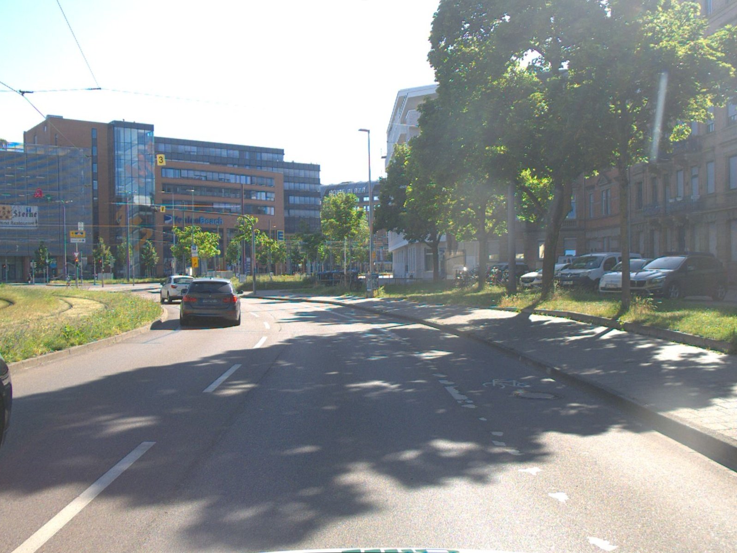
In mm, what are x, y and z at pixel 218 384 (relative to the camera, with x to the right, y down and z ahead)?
(-2047, 1400, 10141)

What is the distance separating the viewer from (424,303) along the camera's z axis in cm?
3197

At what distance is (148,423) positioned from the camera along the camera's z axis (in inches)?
291

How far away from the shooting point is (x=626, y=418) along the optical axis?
7986 millimetres

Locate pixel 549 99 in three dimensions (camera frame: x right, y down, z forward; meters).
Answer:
(4.30, -4.00, 17.68)

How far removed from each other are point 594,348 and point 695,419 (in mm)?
6006

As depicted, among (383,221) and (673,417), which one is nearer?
(673,417)

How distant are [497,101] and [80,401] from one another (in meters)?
12.5

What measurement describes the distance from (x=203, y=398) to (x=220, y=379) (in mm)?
1714

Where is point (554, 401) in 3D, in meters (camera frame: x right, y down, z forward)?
(2.24, 1.44, 9.00)

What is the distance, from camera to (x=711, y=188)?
151 feet

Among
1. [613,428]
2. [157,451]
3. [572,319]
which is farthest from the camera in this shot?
[572,319]

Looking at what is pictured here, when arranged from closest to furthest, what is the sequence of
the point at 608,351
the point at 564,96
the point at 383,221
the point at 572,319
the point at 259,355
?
1. the point at 608,351
2. the point at 259,355
3. the point at 564,96
4. the point at 572,319
5. the point at 383,221

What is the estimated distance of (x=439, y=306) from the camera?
95.0 ft

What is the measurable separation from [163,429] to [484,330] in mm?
12418

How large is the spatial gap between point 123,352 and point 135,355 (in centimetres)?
54

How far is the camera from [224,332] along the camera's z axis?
62.8 ft

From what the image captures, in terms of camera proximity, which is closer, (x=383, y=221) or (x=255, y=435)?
(x=255, y=435)

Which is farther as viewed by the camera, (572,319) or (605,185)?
(605,185)

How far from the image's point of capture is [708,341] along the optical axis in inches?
501

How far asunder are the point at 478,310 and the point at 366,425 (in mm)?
17897

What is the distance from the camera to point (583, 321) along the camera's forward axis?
60.4 ft

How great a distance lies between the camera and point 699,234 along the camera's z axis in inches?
1859
